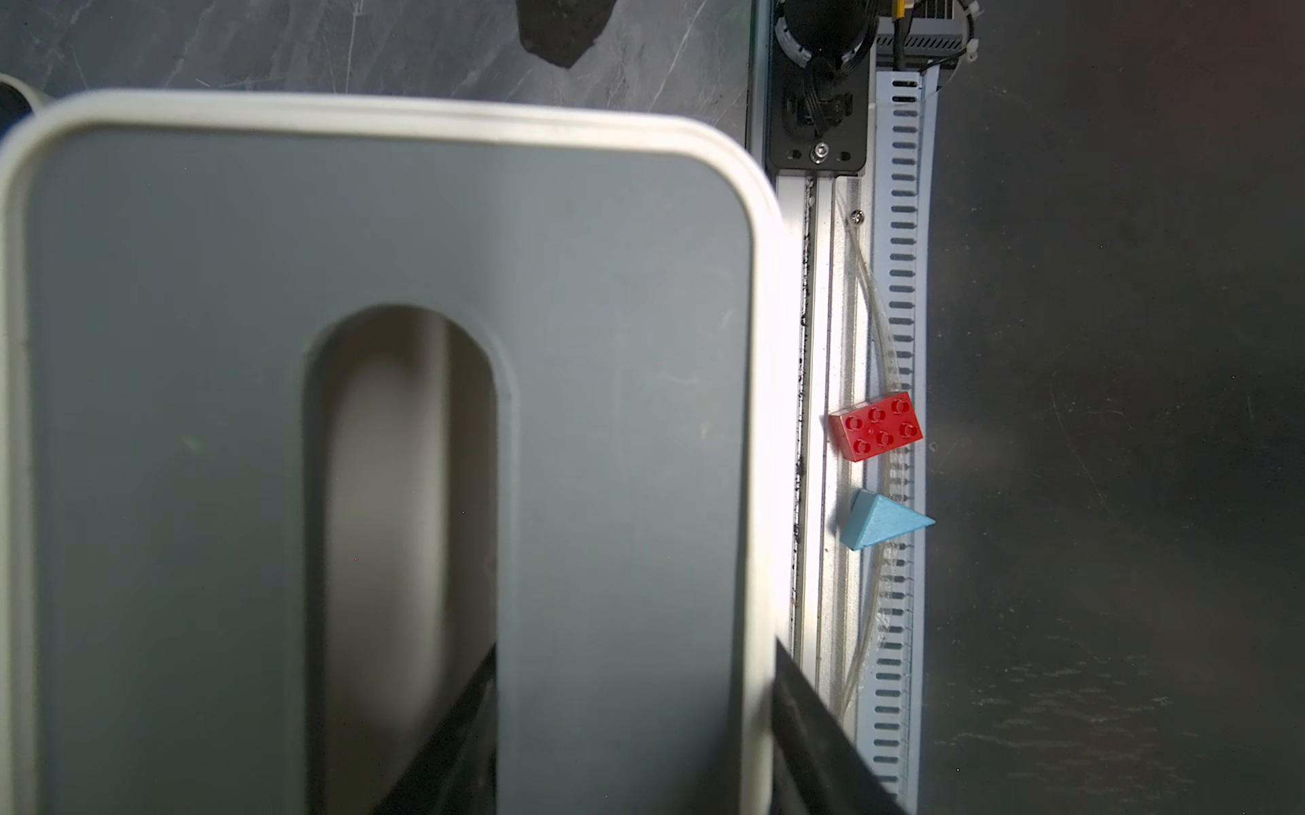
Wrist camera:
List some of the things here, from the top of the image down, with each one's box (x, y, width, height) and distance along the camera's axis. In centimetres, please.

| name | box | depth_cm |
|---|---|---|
| red toy brick | [829, 392, 94, 70] | 31.1 |
| light blue triangular block | [841, 490, 94, 61] | 30.1 |

